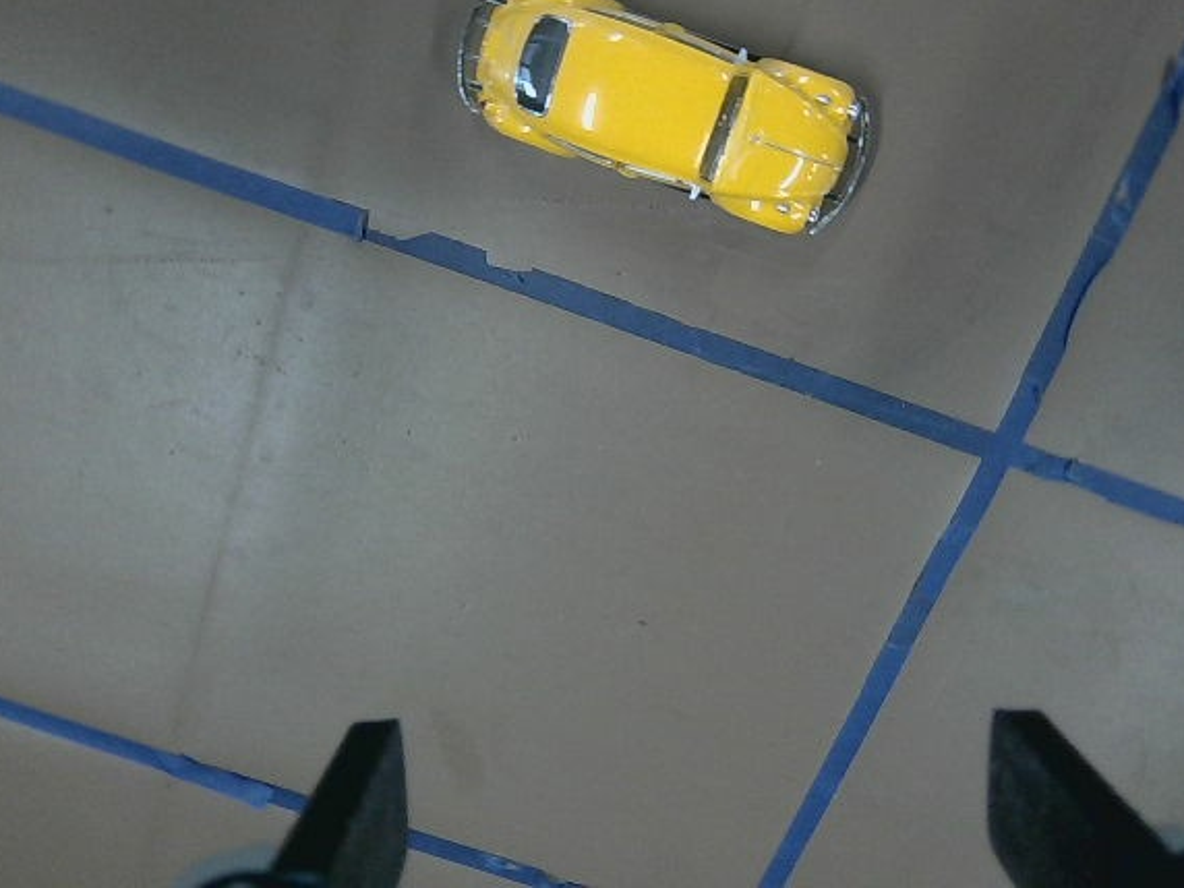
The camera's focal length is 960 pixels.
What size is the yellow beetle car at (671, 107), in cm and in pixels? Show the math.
Actual size ≈ 13.3 cm
Opposite edges: (464, 34), (864, 176)
Size in pixels = √((864 - 464)² + (176 - 34)²) = 424 px
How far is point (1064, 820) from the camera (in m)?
0.120
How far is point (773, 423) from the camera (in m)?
0.338
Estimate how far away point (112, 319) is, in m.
0.337
